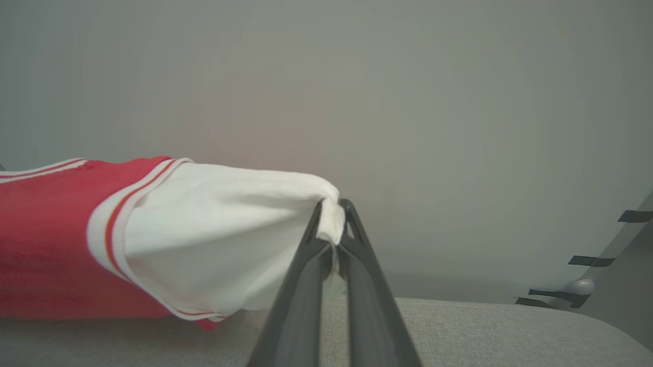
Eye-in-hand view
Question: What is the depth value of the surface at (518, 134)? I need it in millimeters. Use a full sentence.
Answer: Seen from the camera, the surface at (518, 134) lies at a depth of 289 mm.

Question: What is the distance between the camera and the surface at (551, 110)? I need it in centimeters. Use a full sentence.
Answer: The surface at (551, 110) has a depth from the camera of 26.9 cm.

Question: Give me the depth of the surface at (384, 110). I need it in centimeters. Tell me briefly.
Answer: The surface at (384, 110) is at a depth of 29.7 cm.

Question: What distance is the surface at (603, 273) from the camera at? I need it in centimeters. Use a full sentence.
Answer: The range from the camera to the surface at (603, 273) is 38.9 cm.

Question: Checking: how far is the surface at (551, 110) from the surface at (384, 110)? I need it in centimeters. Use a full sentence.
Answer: The segment joining the surface at (551, 110) and the surface at (384, 110) has a length of 18.2 cm.

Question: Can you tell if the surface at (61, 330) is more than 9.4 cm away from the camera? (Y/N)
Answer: Y

